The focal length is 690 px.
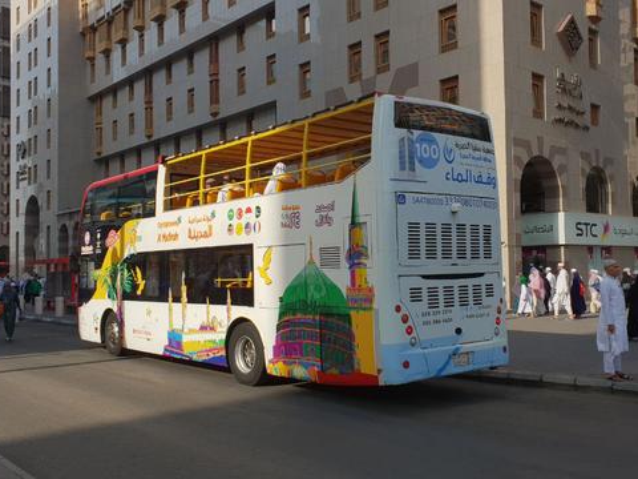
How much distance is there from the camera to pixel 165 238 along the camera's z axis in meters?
12.9

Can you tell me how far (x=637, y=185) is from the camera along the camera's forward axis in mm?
35095

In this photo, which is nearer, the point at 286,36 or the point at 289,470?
the point at 289,470

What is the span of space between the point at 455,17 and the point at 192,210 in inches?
748

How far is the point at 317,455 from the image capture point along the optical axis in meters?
6.71

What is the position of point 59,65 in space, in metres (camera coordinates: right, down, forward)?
(-21.50, -14.35, 57.61)

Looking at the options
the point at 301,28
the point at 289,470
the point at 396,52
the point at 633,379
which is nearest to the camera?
the point at 289,470

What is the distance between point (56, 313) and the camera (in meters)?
30.2

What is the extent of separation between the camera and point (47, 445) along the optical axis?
7221mm

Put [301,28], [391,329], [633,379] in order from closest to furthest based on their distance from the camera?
[391,329] → [633,379] → [301,28]

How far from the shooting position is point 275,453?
682 cm

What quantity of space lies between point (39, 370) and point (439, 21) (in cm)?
2123

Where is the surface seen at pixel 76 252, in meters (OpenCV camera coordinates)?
(-5.73, 0.30, 16.45)

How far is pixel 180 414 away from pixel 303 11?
29.4m

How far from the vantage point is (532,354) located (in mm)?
13554

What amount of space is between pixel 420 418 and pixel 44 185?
58.7 metres

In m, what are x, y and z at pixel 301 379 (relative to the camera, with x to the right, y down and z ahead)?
(-0.26, 2.06, 10.20)

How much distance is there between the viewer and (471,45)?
1060 inches

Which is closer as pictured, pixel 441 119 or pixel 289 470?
pixel 289 470

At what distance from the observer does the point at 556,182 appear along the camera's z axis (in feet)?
94.6

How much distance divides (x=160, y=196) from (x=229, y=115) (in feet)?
92.0

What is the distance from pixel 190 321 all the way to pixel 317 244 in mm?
3681
